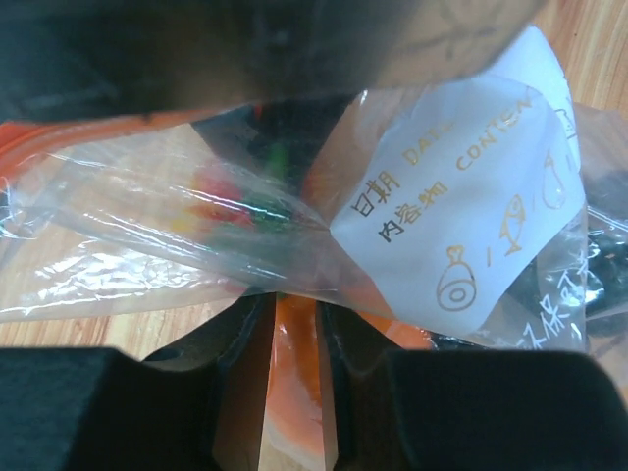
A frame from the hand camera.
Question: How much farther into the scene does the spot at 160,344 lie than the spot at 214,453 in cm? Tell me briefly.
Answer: Roughly 13.6 cm.

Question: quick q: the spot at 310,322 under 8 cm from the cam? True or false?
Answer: false

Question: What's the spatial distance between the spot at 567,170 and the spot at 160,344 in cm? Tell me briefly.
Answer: ~19.9 cm

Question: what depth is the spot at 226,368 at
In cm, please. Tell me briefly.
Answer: Looks like 7.6 cm.

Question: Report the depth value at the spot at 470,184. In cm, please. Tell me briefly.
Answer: Depth: 9.4 cm.

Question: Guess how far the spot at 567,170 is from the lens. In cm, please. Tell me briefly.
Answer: 10.0 cm or so.

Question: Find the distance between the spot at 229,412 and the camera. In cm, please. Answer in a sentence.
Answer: The camera is 8.0 cm from the spot at 229,412.

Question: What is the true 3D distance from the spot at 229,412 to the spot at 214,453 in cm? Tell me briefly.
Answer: Somewhere around 1.1 cm.

